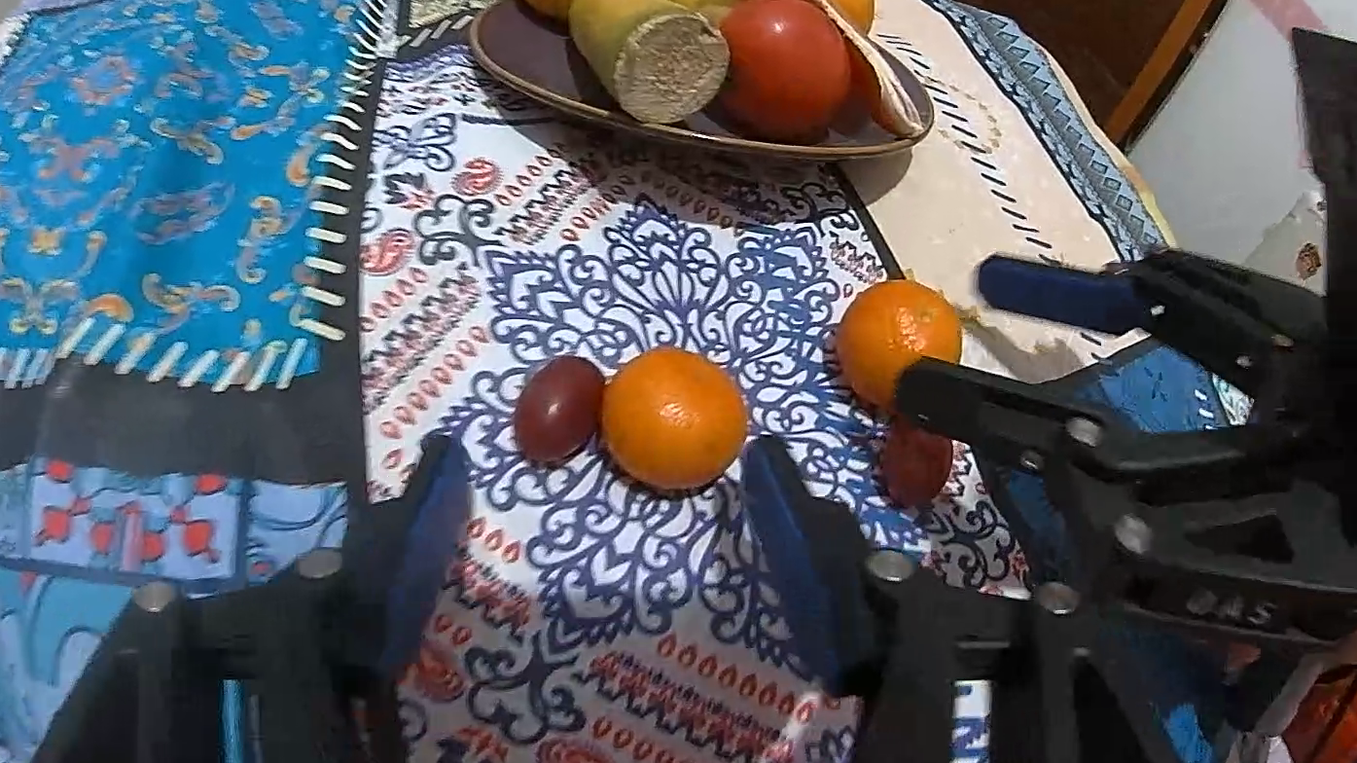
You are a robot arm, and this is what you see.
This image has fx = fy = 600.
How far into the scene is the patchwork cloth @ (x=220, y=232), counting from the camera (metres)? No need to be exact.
0.16
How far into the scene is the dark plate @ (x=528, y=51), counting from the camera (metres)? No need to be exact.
0.22
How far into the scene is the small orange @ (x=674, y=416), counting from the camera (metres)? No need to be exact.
0.12
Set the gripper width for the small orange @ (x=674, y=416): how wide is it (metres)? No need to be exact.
0.03
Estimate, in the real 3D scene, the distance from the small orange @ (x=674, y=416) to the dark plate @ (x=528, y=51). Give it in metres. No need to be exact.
0.16
